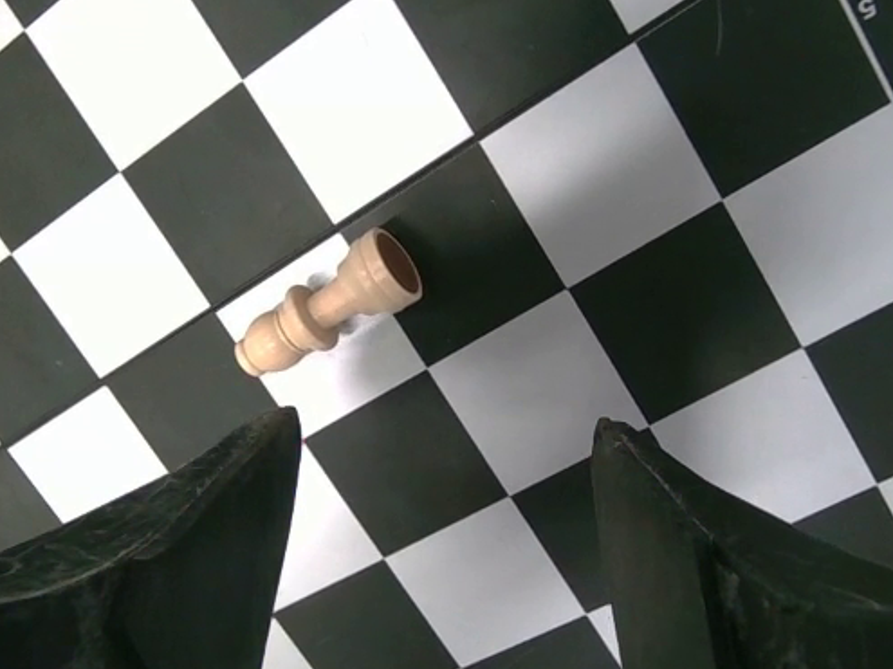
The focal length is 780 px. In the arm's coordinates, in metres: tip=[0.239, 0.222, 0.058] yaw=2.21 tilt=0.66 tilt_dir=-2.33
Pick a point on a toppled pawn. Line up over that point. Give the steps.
Toppled pawn: pixel (374, 287)
Going straight down, the gripper lands at: (458, 393)
Error right in the image ≈ -0.015 m
Error up in the image ≈ 0.026 m
Image right, in the arm's axes = (cos(yaw), sin(yaw)) = (cos(2.21), sin(2.21)) = (-0.597, 0.803)
Image up, in the arm's axes = (-sin(yaw), cos(yaw)) = (-0.803, -0.597)
Move = error right × image right + error up × image up = -0.015 × (-0.597, 0.803) + 0.026 × (-0.803, -0.597) = (-0.012, -0.028) m
Target = tip + move = (0.239, 0.222) + (-0.012, -0.028) = (0.227, 0.194) m
Length of the move = √((-0.012)² + (-0.028)²) = 0.030 m
Lined up already (within 0.02 m)? 0.030 ≥ 0.02, so no
